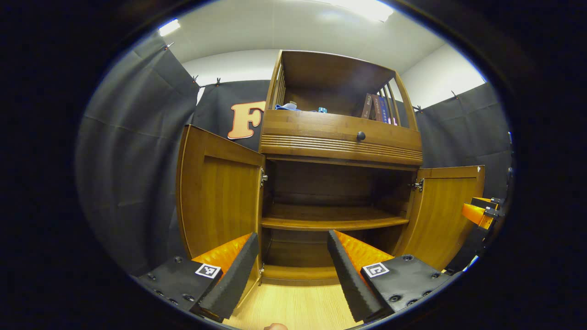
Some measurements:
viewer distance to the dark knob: 38.4 centimeters
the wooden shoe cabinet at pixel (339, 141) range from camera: 39.8 centimeters
